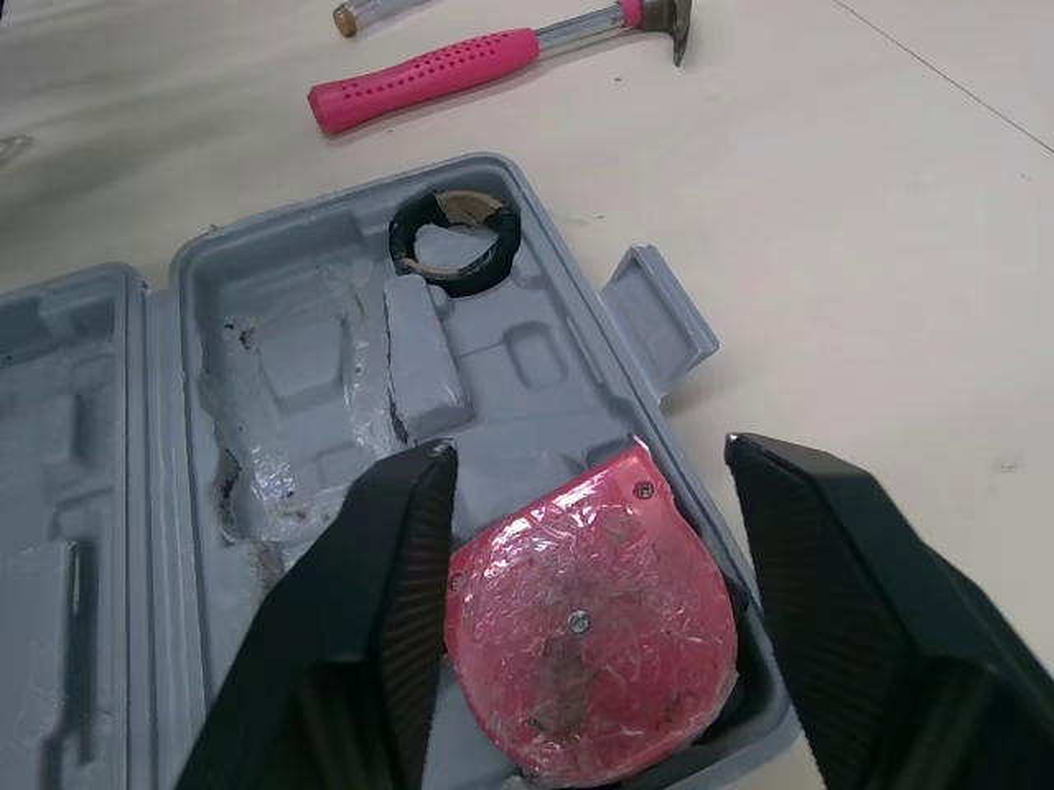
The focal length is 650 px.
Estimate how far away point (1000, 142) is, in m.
0.268
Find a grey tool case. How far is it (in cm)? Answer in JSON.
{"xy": [191, 423], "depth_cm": 18.8}
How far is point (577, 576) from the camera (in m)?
0.144
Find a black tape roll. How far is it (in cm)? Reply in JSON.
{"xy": [458, 206], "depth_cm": 23.2}
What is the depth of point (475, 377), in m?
0.201
